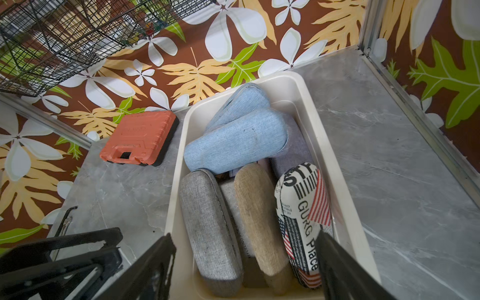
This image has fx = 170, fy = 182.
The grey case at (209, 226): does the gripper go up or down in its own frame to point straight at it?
down
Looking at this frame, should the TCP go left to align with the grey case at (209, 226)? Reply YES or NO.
YES.
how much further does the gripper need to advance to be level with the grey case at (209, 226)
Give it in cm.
9.2
